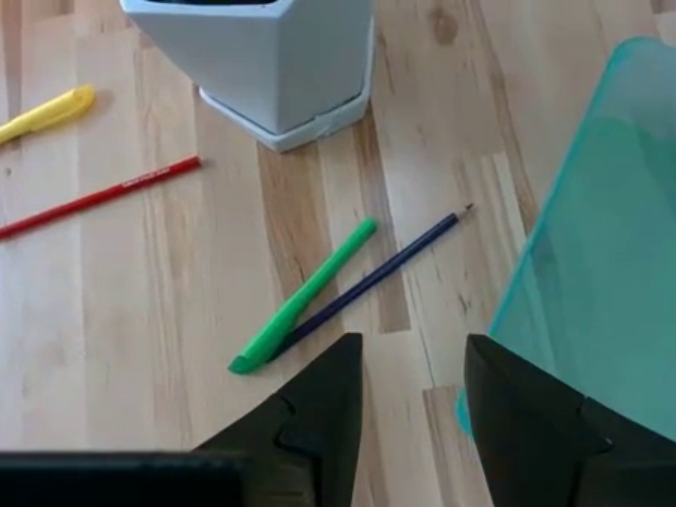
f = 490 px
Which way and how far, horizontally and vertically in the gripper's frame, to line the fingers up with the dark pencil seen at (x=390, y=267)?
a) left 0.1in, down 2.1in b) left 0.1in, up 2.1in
a) left 0.1in, down 2.1in
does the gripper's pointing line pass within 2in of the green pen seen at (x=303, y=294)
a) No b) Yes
a) No
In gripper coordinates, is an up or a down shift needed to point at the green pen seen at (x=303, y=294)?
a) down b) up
a) down
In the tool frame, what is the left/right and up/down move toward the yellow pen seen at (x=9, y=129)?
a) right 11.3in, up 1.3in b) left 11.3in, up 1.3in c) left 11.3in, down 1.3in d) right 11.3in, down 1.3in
b) left 11.3in, up 1.3in
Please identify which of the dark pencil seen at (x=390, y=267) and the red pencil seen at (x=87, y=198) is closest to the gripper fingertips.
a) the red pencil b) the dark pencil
b) the dark pencil
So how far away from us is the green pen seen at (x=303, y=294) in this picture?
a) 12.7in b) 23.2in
a) 12.7in
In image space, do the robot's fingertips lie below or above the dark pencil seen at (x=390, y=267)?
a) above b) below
b) below
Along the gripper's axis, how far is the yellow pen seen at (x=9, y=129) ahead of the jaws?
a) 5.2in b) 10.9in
b) 10.9in
